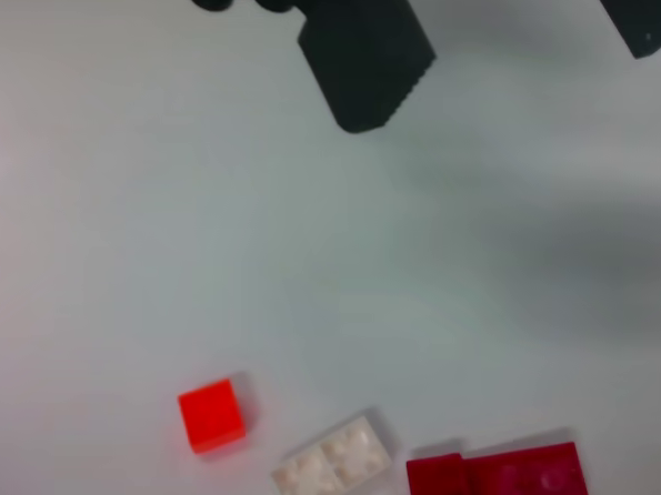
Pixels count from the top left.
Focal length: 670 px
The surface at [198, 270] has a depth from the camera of 23.5 cm.
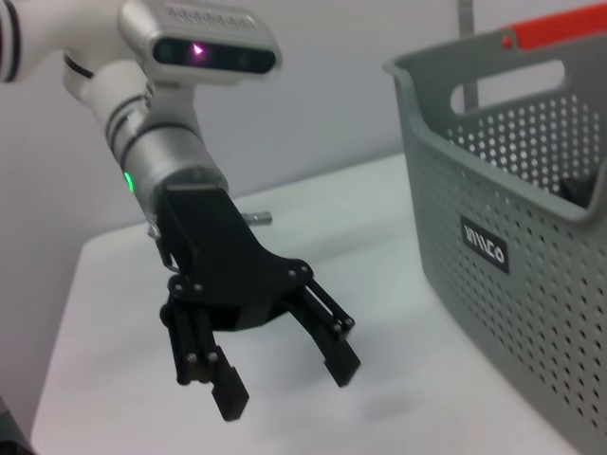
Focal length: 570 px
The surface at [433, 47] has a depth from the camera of 48.3 cm.
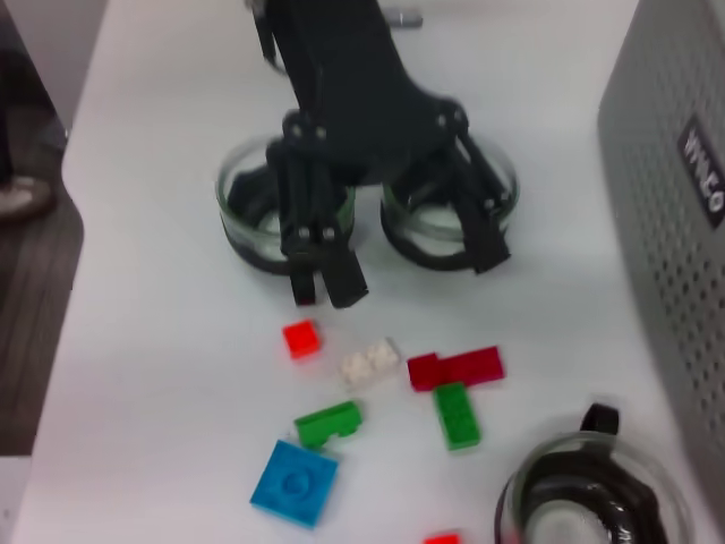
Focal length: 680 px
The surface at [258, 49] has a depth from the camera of 51.1 cm.
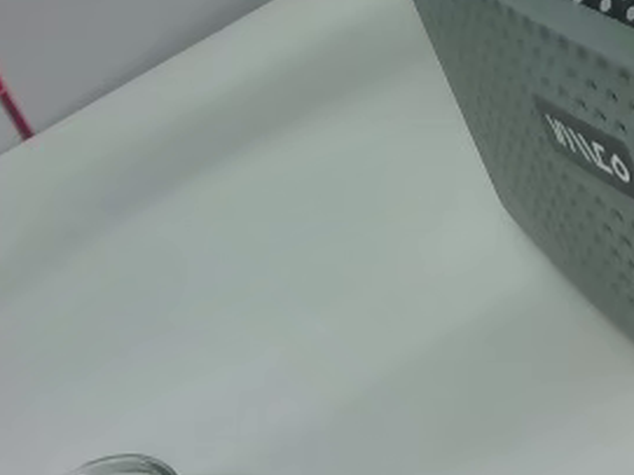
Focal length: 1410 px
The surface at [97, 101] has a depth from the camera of 86.9 cm.
